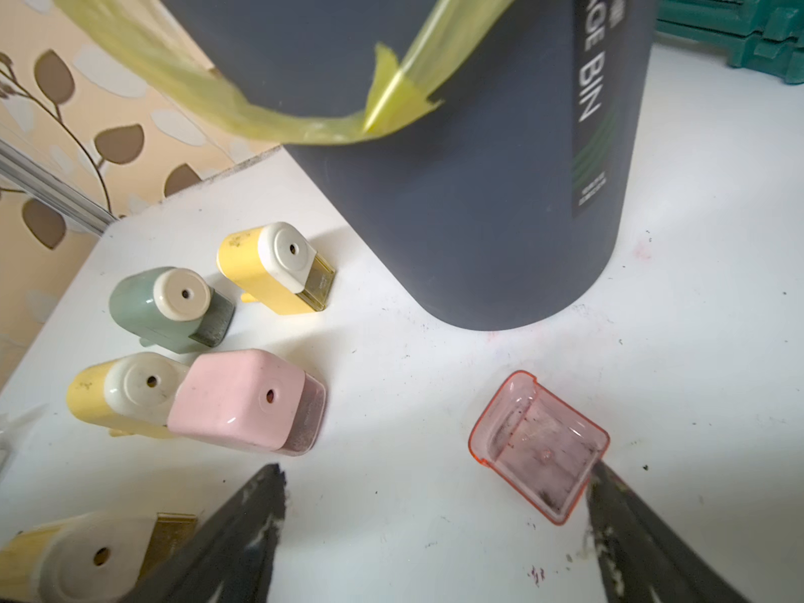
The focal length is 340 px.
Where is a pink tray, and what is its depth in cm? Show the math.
Pixel: (536, 446)
Opposite edges: (510, 483), (570, 406)
Span in the image = sqrt((570 - 510)^2 + (483 - 406)^2) = 98 px
Real span: about 5.8 cm
Distance from the camera = focal length * real span / span in the image = 340 * 5.8 / 98 = 20.1 cm
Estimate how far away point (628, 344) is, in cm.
22.0
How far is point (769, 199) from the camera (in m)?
0.23
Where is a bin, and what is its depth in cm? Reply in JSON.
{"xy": [466, 209], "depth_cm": 15.6}
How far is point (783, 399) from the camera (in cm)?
17.8
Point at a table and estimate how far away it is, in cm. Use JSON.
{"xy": [727, 287], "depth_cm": 21.6}
